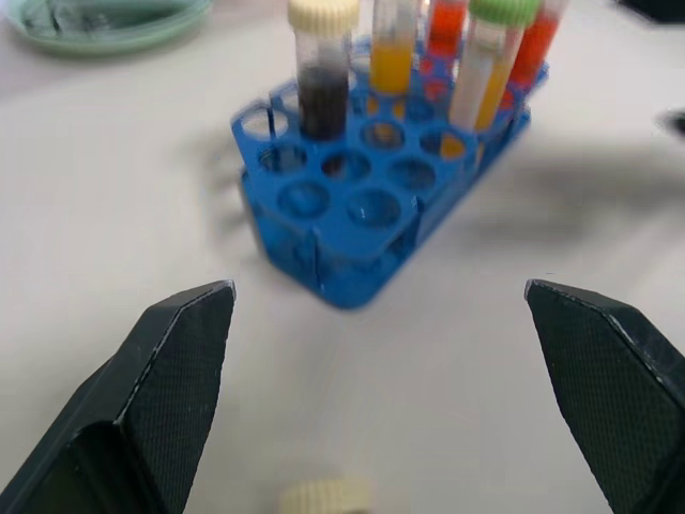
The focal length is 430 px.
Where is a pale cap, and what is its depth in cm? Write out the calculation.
Position in the image: (325, 497)
Edge pixels: (280, 495), (370, 495)
Size in the image = 370 - 280 = 90 px
True size ≈ 3.5 cm
Distance from the camera = focal length × true size / size in the image = 430 × 3.5 / 90 = 16.7 cm
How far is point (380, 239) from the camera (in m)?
0.207
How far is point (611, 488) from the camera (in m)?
0.071
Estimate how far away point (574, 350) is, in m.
0.083
